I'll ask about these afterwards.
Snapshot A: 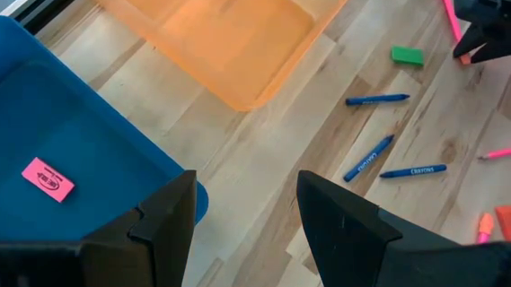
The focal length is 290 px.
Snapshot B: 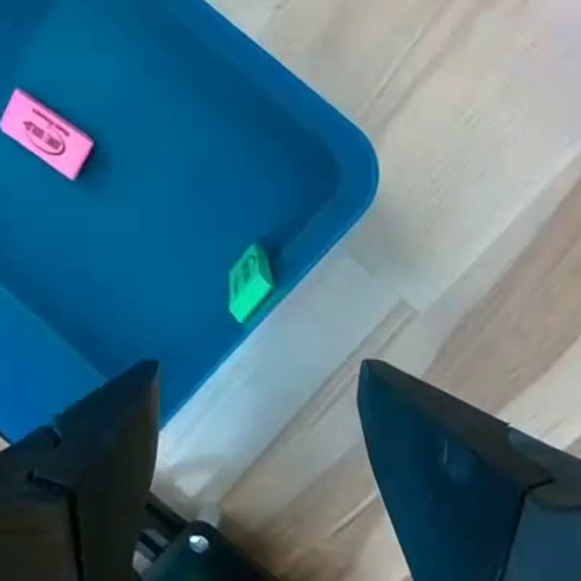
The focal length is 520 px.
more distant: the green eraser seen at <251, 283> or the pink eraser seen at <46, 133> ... the pink eraser
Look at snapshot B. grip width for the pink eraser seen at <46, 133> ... 0.9 inches
